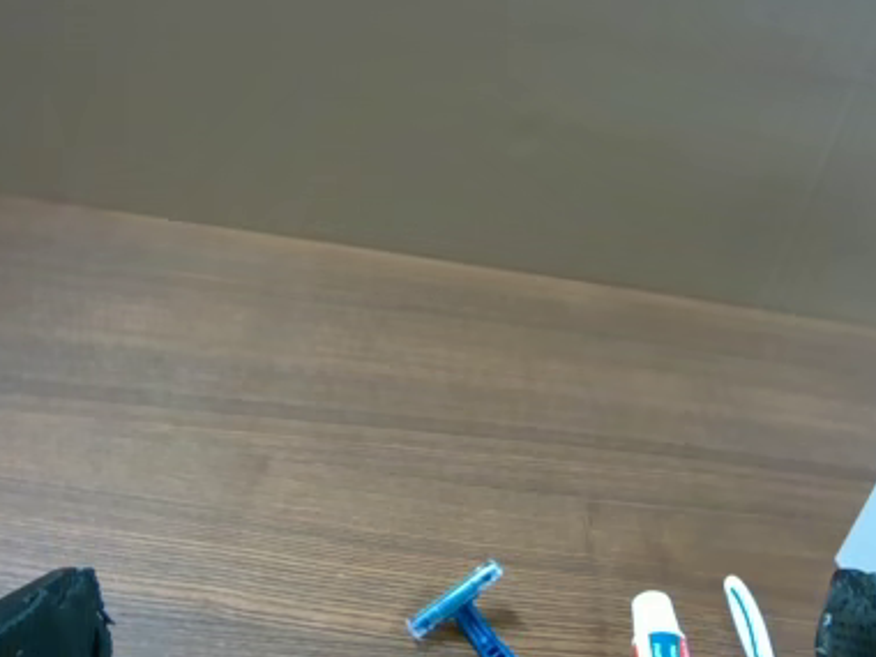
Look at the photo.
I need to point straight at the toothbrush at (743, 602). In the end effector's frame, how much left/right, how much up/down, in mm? Right by 121mm, then down by 173mm.
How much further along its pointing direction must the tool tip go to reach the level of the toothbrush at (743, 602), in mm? About 171mm.
